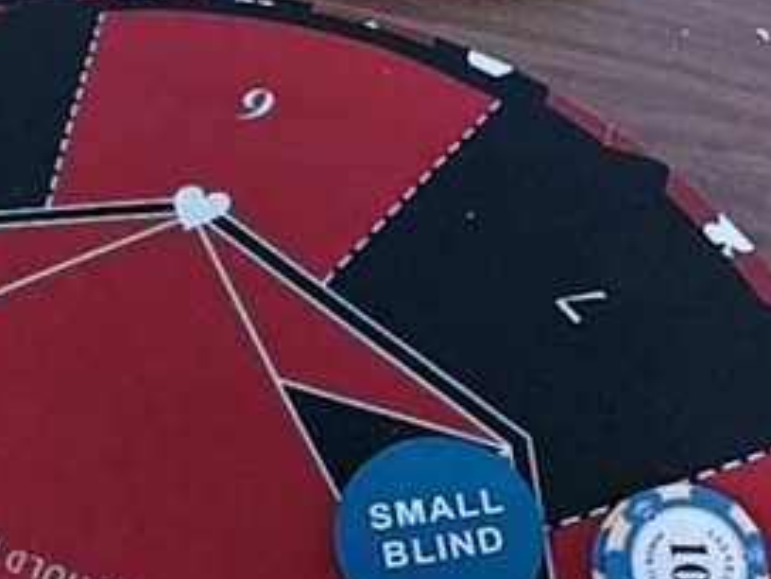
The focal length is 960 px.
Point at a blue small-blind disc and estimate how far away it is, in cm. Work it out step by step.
Position in the image: (437, 523)
Opposite edges: (335, 536), (545, 536)
Span in pixels = 545 − 335 = 210 px
True span ≈ 4.8 cm
Distance = focal length × true span ÷ span in pixels = 960 × 4.8 ÷ 210 = 21.9 cm
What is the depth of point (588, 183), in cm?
28.0
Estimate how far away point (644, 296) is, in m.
0.260
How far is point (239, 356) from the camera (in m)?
0.243
